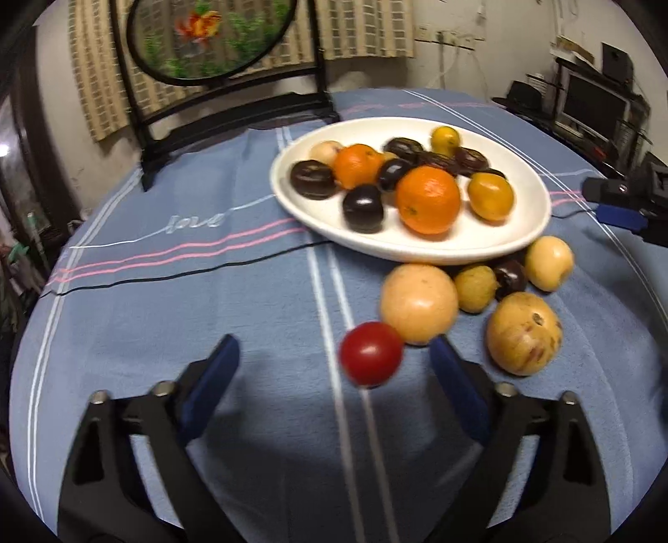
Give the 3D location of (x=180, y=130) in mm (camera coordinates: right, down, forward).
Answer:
(-274, -242, 355)

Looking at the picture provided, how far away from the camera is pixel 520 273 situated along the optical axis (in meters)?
0.128

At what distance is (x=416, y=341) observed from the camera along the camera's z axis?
0.121 meters

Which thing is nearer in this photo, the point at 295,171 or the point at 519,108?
the point at 295,171

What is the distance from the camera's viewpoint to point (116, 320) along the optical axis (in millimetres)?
148

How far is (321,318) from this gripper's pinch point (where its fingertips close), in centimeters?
1.6

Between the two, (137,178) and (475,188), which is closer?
(475,188)

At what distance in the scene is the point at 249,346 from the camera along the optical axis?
135 mm

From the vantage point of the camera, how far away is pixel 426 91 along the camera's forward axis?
492 millimetres

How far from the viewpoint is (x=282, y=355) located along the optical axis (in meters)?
0.130

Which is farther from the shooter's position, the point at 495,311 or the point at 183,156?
the point at 183,156

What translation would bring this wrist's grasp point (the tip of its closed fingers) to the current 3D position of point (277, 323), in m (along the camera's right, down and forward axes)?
(-0.033, -0.001, 0.014)

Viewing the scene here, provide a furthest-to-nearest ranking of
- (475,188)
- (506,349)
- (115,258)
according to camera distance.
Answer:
(115,258) > (475,188) > (506,349)

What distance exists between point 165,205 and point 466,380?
33.6 centimetres

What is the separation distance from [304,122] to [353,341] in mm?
425

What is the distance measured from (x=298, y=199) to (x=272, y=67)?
89.9cm

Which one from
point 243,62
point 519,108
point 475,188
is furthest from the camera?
point 519,108

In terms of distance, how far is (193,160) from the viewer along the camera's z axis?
1.154ft

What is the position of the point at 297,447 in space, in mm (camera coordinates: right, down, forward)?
(-16, 84, 95)

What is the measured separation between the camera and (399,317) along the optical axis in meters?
0.122

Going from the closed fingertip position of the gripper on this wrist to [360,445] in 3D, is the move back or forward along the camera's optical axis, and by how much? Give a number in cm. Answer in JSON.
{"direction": "back", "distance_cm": 3.6}

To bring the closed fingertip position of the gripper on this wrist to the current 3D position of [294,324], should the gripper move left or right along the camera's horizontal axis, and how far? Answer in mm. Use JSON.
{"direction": "left", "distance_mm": 22}

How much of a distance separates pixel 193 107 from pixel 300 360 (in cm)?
114.0

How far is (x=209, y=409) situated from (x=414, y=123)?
34.8cm

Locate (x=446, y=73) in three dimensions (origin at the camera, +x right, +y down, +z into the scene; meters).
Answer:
(0.532, -0.897, 0.867)

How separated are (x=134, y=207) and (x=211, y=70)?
0.255 metres

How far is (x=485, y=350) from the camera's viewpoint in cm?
11.7
